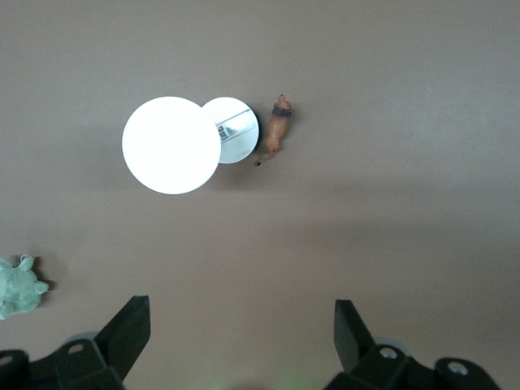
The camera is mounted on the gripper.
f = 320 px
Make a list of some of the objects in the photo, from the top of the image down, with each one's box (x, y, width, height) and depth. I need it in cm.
1. brown animal figurine: [255, 94, 37, 73]; 52.4 cm
2. white round lamp: [122, 97, 99, 97]; 38.0 cm
3. green plush toy: [0, 255, 49, 65]; 60.0 cm

